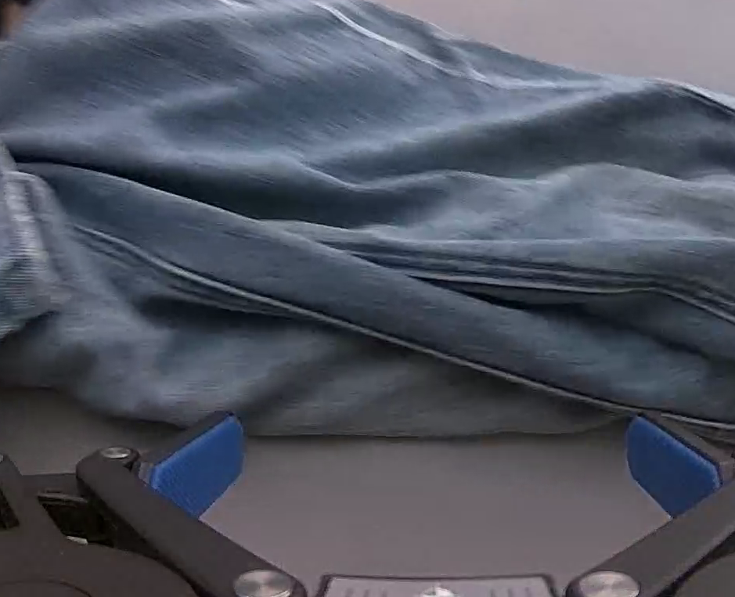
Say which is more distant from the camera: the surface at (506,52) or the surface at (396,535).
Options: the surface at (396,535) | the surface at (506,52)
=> the surface at (506,52)
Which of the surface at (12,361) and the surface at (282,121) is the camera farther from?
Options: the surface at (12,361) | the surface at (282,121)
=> the surface at (282,121)
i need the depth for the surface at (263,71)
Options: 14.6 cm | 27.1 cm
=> 27.1 cm
